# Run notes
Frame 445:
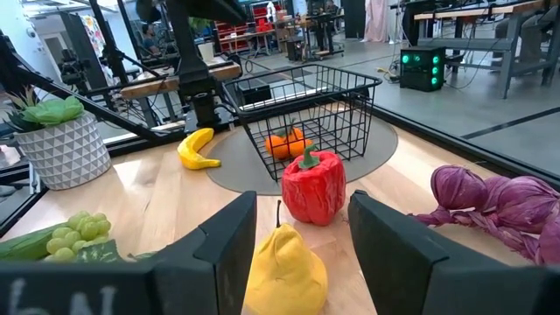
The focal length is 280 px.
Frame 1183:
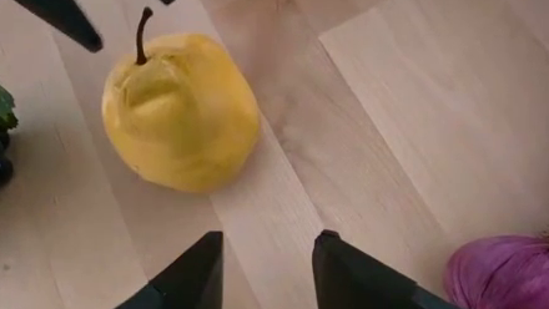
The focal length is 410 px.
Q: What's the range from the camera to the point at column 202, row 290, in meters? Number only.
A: 0.066
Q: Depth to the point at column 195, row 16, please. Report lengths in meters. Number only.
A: 0.246
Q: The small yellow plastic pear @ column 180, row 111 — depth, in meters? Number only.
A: 0.167
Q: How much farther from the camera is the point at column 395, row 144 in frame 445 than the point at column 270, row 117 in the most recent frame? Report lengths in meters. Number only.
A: 0.277
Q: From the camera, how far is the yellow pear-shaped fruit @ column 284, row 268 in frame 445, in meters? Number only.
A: 0.212
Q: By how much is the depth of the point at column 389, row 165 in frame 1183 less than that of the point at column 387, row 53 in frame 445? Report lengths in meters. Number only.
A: 5.086
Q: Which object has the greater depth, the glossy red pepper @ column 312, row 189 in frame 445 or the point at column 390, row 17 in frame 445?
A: point at column 390, row 17 in frame 445
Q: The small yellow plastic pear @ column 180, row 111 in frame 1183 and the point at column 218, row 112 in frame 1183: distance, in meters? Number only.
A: 0.017
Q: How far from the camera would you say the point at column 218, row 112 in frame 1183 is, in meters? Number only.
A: 0.176
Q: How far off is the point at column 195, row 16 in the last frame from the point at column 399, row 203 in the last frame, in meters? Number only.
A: 0.160
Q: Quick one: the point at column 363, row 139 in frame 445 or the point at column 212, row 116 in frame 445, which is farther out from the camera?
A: point at column 212, row 116 in frame 445
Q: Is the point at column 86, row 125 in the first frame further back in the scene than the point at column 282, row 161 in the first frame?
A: Yes
